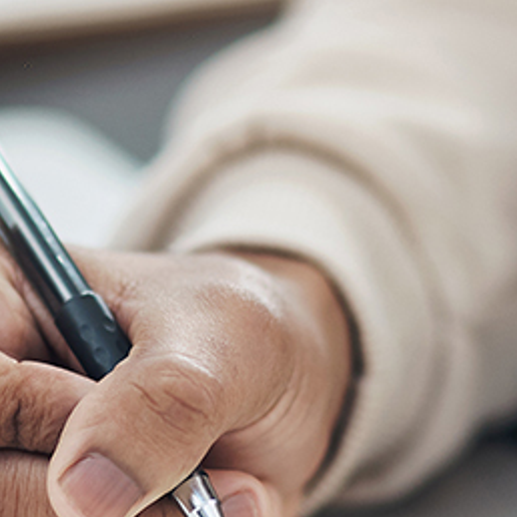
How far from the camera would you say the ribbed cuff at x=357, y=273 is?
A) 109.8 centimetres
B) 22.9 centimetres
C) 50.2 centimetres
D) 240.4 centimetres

C

